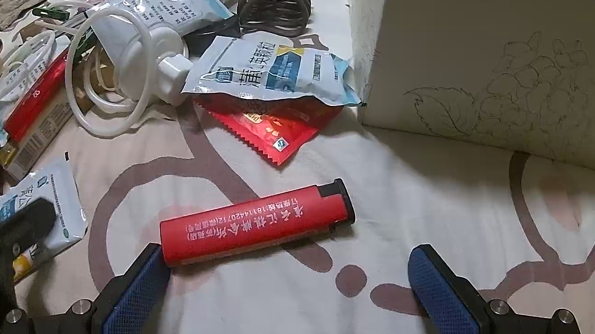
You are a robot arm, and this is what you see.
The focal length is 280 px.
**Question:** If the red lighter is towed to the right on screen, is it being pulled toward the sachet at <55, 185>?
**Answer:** No.

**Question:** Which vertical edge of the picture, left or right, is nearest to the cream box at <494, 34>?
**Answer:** Right.

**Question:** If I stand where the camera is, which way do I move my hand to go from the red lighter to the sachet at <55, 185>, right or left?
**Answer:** Left.

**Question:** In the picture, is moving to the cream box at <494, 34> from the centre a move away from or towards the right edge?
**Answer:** Towards.

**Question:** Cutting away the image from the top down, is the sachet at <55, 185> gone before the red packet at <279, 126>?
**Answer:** No.

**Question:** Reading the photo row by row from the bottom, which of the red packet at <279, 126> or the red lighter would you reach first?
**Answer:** The red lighter.

